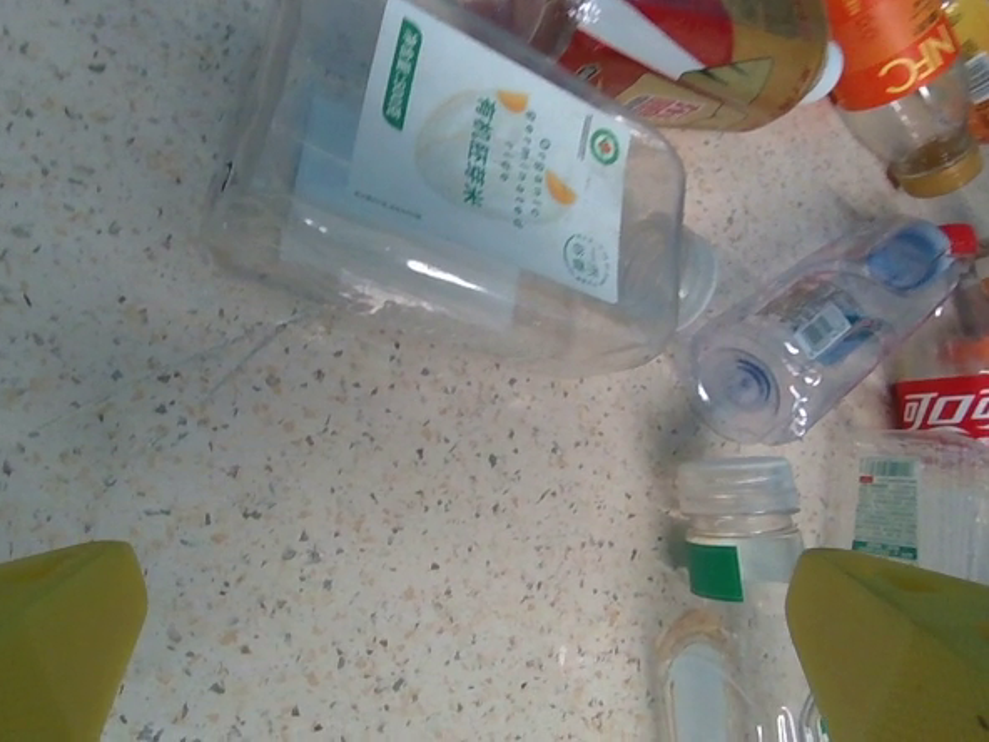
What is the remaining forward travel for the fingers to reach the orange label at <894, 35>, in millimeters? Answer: Approximately 297 millimeters.
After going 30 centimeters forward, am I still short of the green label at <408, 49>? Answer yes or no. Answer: no
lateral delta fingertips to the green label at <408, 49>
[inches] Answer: 0.6 inches left, approximately.
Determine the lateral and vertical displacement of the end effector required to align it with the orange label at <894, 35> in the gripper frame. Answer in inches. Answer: It's 8.5 inches right and 2.4 inches up in the gripper's frame.
